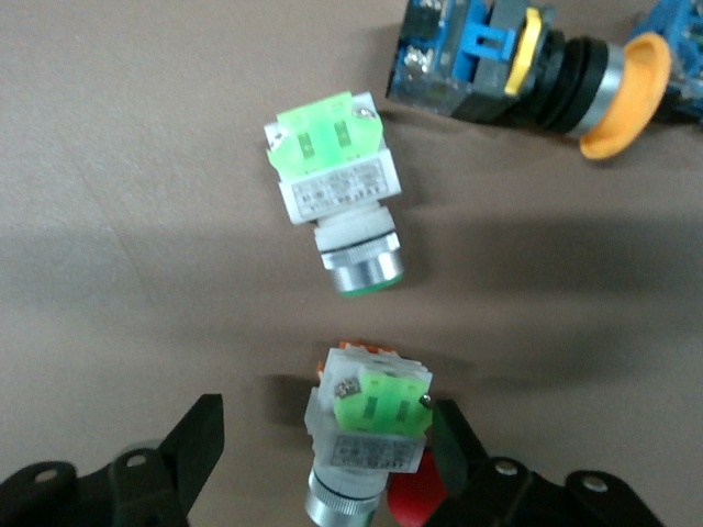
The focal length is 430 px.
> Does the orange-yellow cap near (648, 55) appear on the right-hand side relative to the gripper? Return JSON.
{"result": true}
